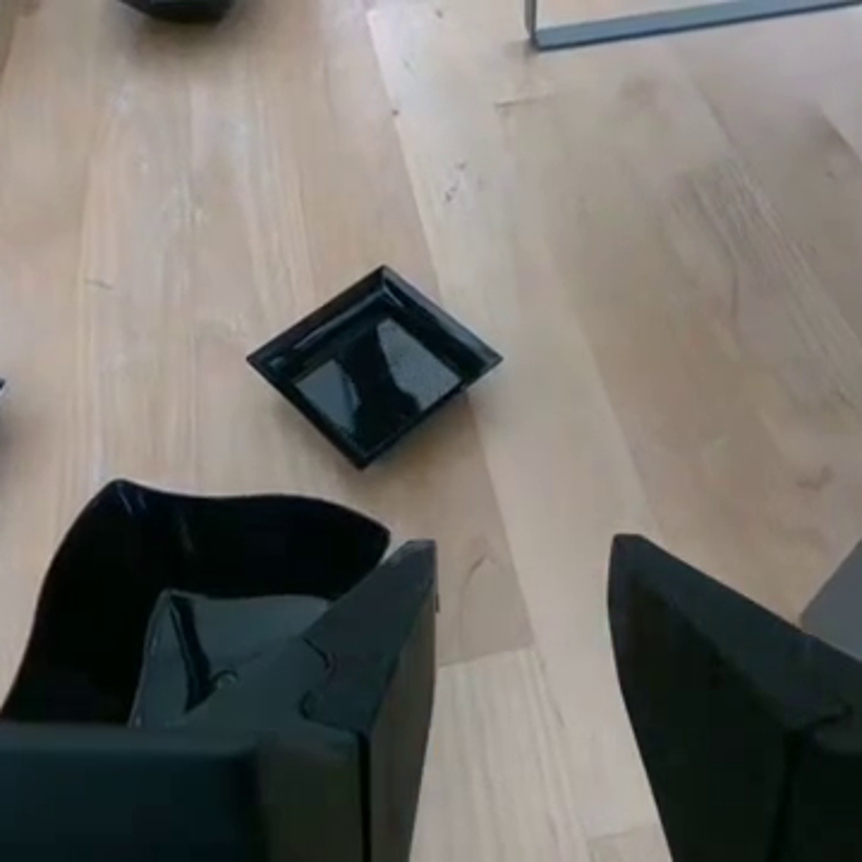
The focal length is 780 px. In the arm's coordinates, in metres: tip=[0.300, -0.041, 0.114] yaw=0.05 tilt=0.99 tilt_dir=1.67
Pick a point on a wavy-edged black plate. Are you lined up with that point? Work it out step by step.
Wavy-edged black plate: pixel (190, 609)
Spot straight below the gripper: (516, 768)
Offset right in the picture: about -0.093 m
Offset up in the picture: about 0.044 m
Picture right, in the arm's axes = (cos(yaw), sin(yaw)) = (cos(0.05), sin(0.05)) = (0.999, 0.050)
Picture up, in the arm's axes = (-sin(yaw), cos(yaw)) = (-0.050, 0.999)
Move = offset right * picture right + offset up * picture up = -0.093 * (0.999, 0.050) + 0.044 * (-0.050, 0.999) = (-0.095, 0.039) m
Target = tip + move = (0.300, -0.041) + (-0.095, 0.039) = (0.205, -0.002) m
Distance to move = sqrt((-0.095)^2 + 0.039^2) = 0.103 m
Lined up (within 0.02 m)? 0.103 >= 0.02, so no
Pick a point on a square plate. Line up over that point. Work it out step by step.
Square plate: pixel (374, 362)
Spot straight below the gripper: (516, 768)
Offset right in the picture: about -0.042 m
Offset up in the picture: about 0.133 m
Picture right, in the arm's axes = (cos(yaw), sin(yaw)) = (cos(0.05), sin(0.05)) = (0.999, 0.050)
Picture up, in the arm's axes = (-sin(yaw), cos(yaw)) = (-0.050, 0.999)
Move = offset right * picture right + offset up * picture up = -0.042 * (0.999, 0.050) + 0.133 * (-0.050, 0.999) = (-0.049, 0.131) m
Target = tip + move = (0.300, -0.041) + (-0.049, 0.131) = (0.251, 0.090) m
Distance to move = sqrt((-0.049)^2 + 0.131^2) = 0.140 m
Already lined up (within 0.02 m)? 0.140 >= 0.02, so no
